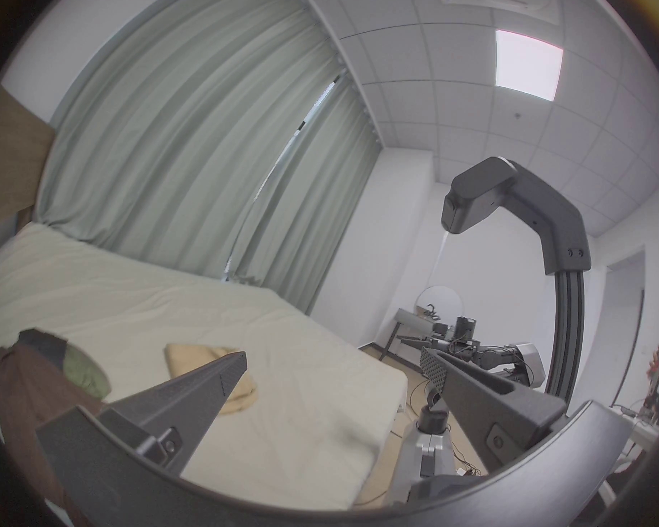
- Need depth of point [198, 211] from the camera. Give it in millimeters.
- 1082 millimeters
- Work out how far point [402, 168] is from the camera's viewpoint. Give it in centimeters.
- 242.3 centimeters
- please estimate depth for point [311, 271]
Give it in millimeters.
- 2297 millimeters
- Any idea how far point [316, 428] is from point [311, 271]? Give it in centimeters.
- 190.6 centimeters
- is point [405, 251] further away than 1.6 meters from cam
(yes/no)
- yes
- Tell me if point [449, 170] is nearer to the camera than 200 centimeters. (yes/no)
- no
